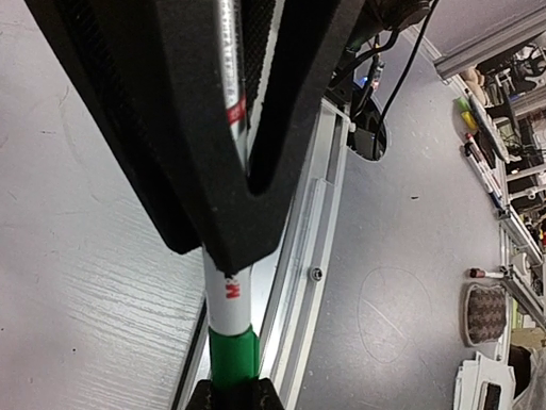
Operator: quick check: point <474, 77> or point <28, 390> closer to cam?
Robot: Looks like point <28, 390>.
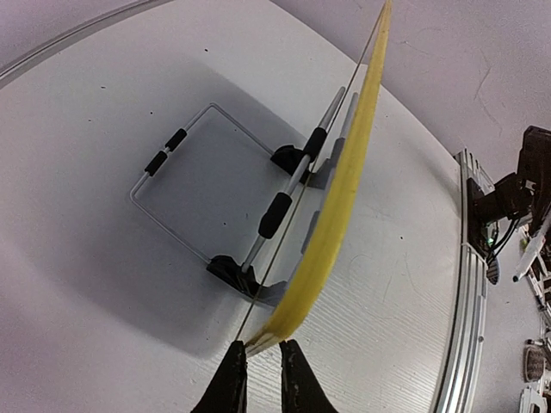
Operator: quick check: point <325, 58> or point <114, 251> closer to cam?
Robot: Looks like point <114, 251>.
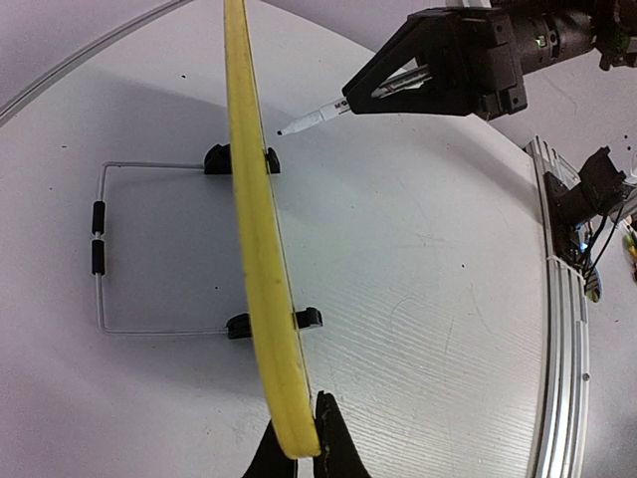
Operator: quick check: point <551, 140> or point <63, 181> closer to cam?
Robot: Looks like point <63, 181>.
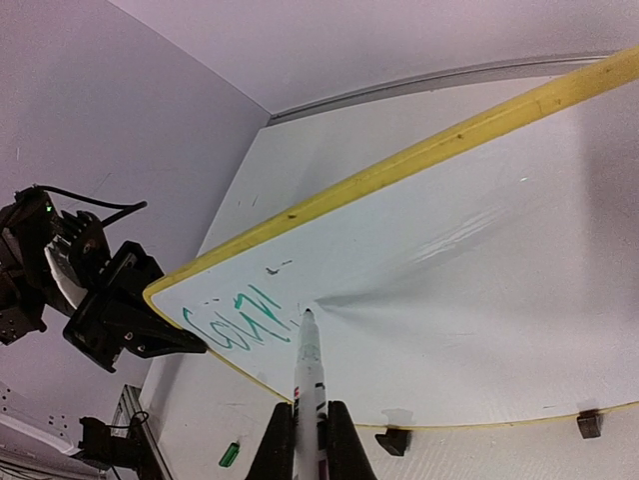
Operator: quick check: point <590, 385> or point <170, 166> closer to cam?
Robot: Looks like point <590, 385>.
